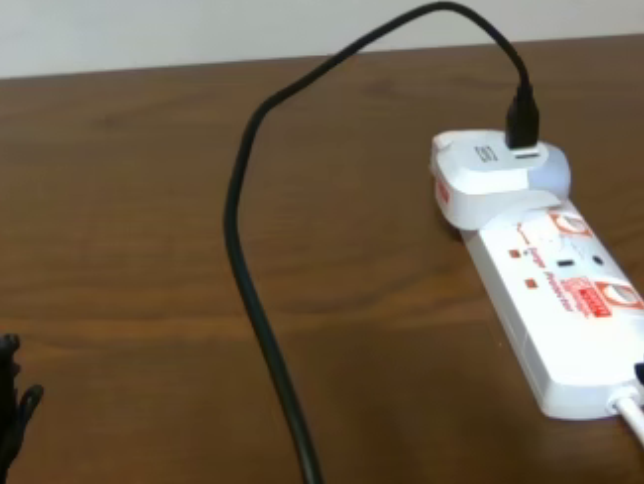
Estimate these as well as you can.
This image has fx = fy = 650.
How far is the socket near x=565, y=300 from where the fingertips are? (Unit: cm) It measures 23.4 centimeters.
